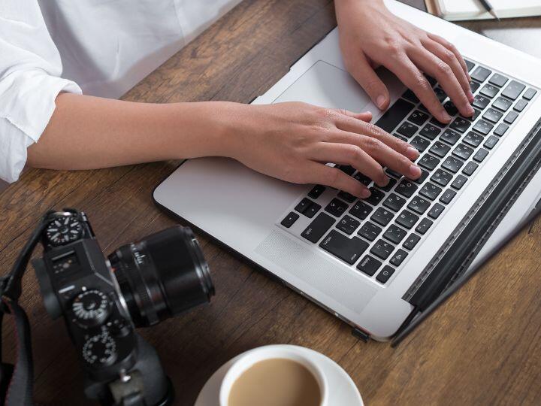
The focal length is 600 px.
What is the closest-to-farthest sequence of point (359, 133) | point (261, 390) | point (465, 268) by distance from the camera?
point (261, 390) → point (465, 268) → point (359, 133)

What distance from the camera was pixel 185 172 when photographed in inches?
26.6

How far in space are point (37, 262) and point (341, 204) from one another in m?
0.30

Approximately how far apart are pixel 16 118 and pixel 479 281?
0.51 m

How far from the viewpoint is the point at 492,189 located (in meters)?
0.64

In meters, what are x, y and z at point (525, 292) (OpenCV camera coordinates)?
(0.25, 0.09, 0.58)

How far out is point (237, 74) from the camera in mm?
764

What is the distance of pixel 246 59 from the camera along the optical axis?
776 millimetres

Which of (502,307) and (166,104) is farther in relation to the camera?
(166,104)

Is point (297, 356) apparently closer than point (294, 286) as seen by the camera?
Yes

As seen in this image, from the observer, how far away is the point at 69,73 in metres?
0.96

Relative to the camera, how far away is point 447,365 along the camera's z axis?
21.3 inches

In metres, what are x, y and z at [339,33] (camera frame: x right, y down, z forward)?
(0.09, -0.22, 0.79)

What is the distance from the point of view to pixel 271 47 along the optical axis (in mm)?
785

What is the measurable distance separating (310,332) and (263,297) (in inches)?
2.3

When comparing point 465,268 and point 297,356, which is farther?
point 465,268

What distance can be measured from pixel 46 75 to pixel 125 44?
273mm

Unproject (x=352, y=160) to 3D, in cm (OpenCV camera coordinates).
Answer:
(9, -5, 64)

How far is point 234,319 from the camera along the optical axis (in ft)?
1.91

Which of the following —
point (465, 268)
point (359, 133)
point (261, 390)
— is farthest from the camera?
point (359, 133)

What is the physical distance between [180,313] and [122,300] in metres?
0.07

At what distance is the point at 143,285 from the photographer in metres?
0.50

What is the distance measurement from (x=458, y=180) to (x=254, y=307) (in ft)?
0.85
